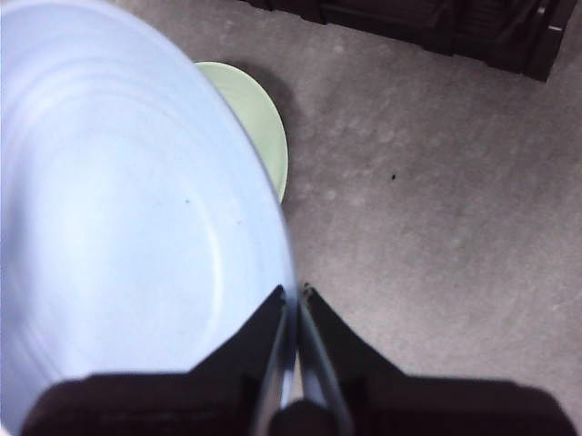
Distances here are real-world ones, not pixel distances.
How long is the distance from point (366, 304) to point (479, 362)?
0.303 feet

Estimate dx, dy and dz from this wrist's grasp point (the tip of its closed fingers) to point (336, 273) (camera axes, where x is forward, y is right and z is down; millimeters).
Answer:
(221, 33, 24)

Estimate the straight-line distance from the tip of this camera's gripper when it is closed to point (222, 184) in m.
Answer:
0.06

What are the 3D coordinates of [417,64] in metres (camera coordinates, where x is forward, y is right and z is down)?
(0.329, 0.096, -0.122)

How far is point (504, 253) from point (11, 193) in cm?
30.8

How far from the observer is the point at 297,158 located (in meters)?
0.37

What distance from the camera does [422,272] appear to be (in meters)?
0.32

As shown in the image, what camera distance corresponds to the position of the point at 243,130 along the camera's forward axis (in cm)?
14.7

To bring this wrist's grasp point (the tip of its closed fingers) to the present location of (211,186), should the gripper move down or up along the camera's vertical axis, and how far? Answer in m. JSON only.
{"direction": "up", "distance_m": 0.038}

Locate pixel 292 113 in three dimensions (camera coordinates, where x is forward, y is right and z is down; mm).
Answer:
(376, -5, -95)

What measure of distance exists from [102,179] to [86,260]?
0.04 m

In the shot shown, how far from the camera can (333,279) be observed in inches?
13.99

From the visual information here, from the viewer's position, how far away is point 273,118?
36.2 cm

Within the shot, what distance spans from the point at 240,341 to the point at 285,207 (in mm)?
287

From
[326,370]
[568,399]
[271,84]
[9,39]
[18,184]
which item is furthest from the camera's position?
[271,84]

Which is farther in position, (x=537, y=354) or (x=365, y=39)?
(x=365, y=39)

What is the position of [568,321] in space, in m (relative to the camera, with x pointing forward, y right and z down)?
(0.282, 0.186, 0.072)

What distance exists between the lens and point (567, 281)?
0.28 meters

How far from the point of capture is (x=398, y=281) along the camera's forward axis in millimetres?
332

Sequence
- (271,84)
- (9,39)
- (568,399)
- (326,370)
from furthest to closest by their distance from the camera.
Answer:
(271,84), (568,399), (9,39), (326,370)

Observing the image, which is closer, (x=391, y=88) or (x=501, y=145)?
(x=501, y=145)

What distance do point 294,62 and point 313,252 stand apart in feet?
0.57

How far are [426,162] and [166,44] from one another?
23.2 centimetres

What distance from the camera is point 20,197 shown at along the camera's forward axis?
0.20 metres

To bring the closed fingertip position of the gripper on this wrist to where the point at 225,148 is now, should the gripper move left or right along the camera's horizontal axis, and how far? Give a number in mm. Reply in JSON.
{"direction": "left", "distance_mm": 27}

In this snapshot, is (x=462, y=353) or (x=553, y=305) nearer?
(x=553, y=305)

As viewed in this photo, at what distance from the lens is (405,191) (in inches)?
13.03
